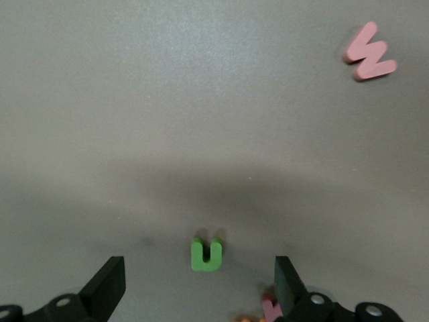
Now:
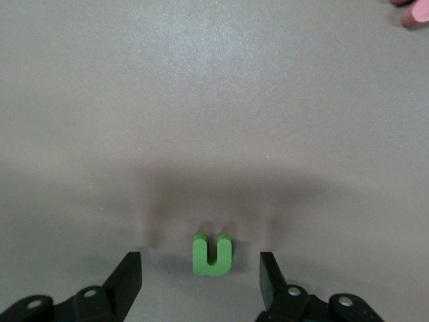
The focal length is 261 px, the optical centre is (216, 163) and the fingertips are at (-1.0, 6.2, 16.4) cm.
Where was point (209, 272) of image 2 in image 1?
[204, 267]
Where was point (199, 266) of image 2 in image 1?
[196, 262]
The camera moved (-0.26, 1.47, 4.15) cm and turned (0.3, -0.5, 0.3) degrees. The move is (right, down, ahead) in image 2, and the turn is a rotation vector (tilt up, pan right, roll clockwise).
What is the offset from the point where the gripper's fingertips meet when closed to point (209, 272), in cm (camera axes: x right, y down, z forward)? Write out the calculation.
In image 1: (204, 267)
Lens distortion: small
With the camera's turn undone = (204, 267) rotated by (-0.3, 0.5, -0.3) degrees = (207, 269)
Disparity in y = 269 − 272 = -3 px, too small to triangulate
Depth ≈ 15.6 cm
Right of the camera = (x − centre x) × depth ÷ focal length = (209 − 216) × 15.6 ÷ 261 = -0.4 cm
Down from the camera = (y − centre y) × depth ÷ focal length = (272 − 163) × 15.6 ÷ 261 = 6.5 cm
Offset = (right, down, depth) − fingertips = (-0.4, 6.5, 15.6) − (-1.0, 6.2, 16.4) = (0.6, 0.3, -0.8) cm
If I closed now, would that point be between the fingertips? yes
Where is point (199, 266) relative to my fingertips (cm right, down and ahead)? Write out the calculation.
In image 1: (196, 262)
Lens distortion: small
With the camera's turn undone = (196, 262) rotated by (-0.3, 0.5, -0.3) degrees = (199, 264)
Disparity in y = 264 − 266 = -2 px, too small to triangulate
Depth ≈ 15.5 cm
Right of the camera = (x − centre x) × depth ÷ focal length = (199 − 216) × 15.5 ÷ 261 = -1.0 cm
Down from the camera = (y − centre y) × depth ÷ focal length = (266 − 163) × 15.5 ÷ 261 = 6.1 cm
Offset = (right, down, depth) − fingertips = (-1.0, 6.1, 15.5) − (-1.0, 6.2, 16.4) = (0.0, -0.1, -0.9) cm
If I closed now, would that point be between the fingertips? yes
